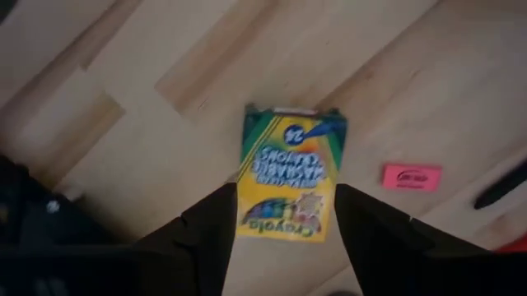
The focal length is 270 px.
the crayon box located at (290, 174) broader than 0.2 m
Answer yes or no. no
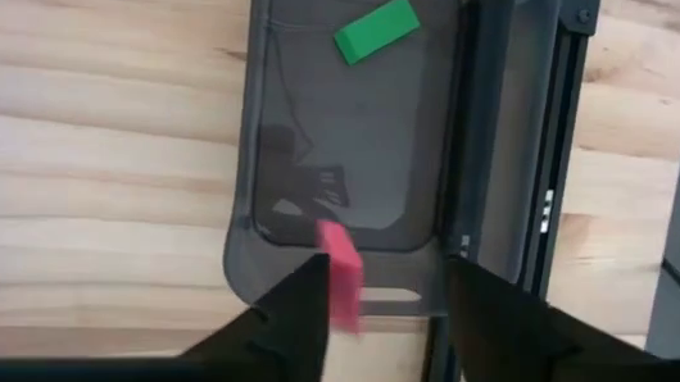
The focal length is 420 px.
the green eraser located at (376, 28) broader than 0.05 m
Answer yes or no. no
